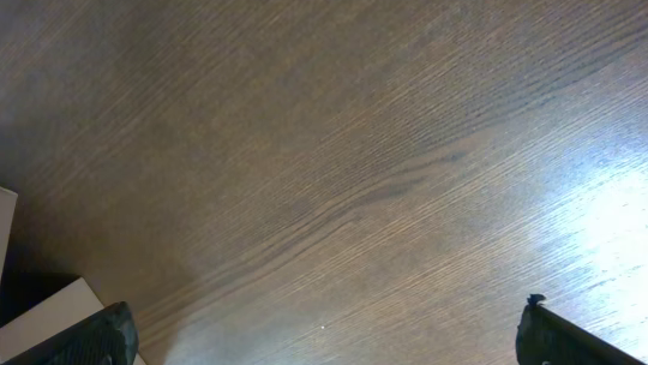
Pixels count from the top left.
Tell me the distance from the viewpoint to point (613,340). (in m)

Around 0.324 meters.

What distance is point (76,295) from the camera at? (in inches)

That's 14.9 inches.

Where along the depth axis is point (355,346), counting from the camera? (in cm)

36.5 centimeters.

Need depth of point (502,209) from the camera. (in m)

I'd estimate 0.311 meters.

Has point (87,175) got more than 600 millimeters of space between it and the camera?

no

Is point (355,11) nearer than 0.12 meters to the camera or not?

no

